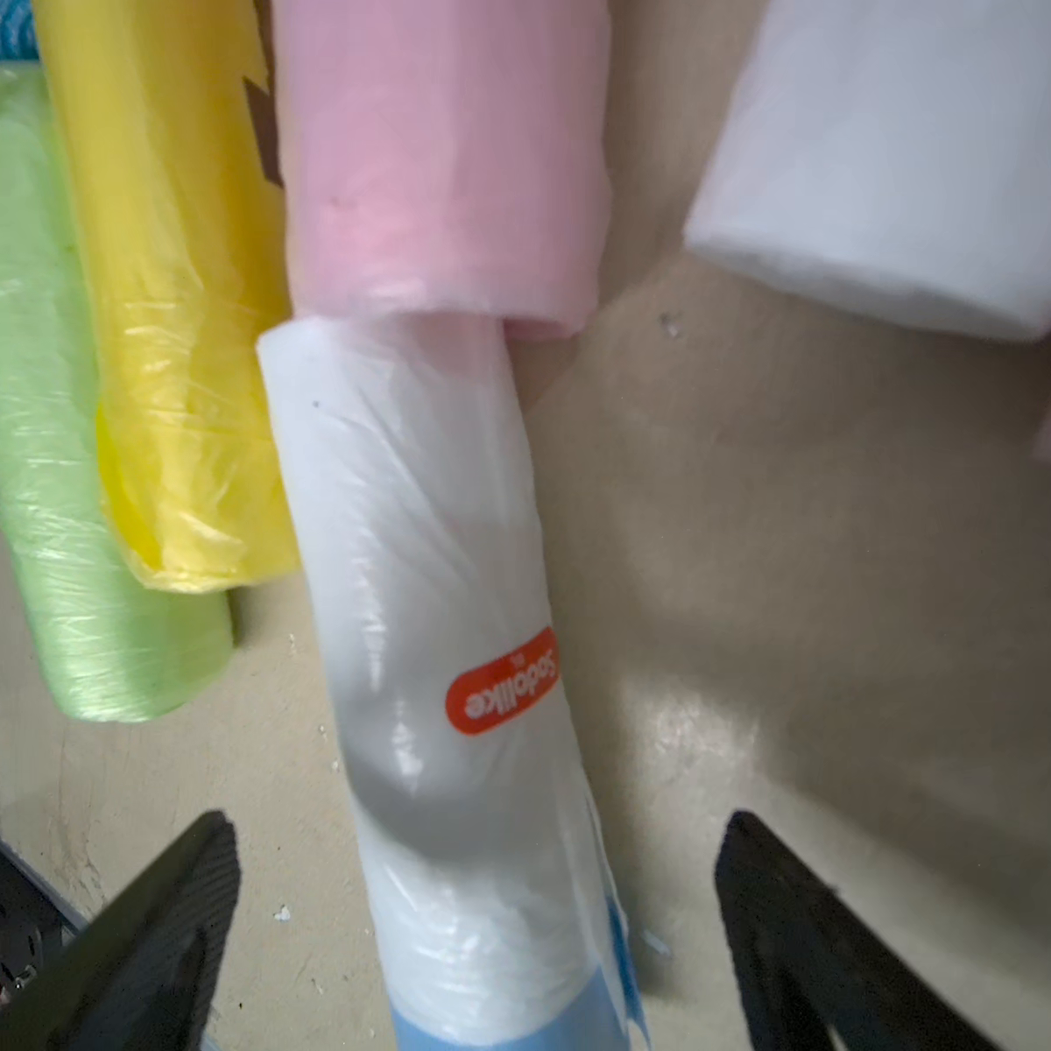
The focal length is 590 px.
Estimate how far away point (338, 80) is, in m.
0.083
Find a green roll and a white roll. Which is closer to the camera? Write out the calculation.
Green roll: pixel (133, 647), depth ≈ 15.3 cm
White roll: pixel (396, 418), depth ≈ 9.3 cm
Comparison: 9.3 < 15.3
Closer: white roll
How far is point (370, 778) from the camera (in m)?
0.105
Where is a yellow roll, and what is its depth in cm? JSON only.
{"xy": [157, 67], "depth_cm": 11.5}
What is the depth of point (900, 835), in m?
0.099
